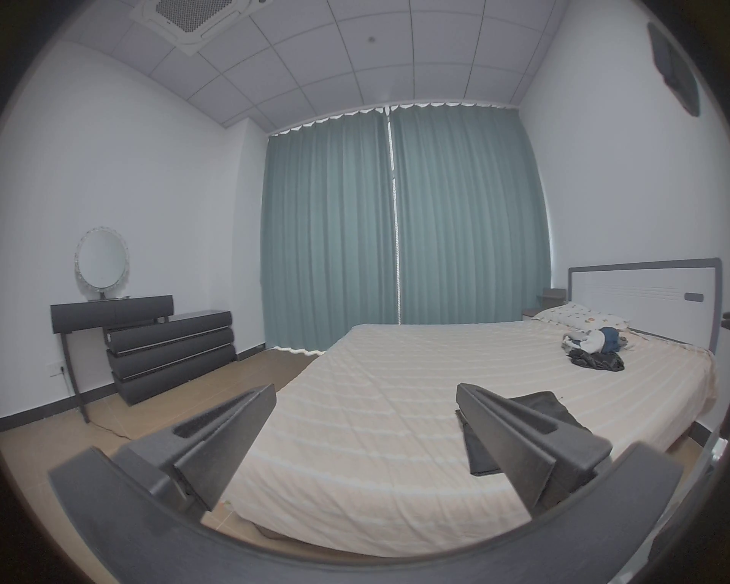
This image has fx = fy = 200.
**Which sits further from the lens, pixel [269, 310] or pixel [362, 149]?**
pixel [269, 310]

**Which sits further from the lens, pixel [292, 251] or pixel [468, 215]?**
pixel [292, 251]

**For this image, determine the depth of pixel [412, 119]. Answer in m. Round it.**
1.8

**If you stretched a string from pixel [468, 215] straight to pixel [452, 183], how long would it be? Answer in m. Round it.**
0.4

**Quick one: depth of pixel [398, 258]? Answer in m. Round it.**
1.9

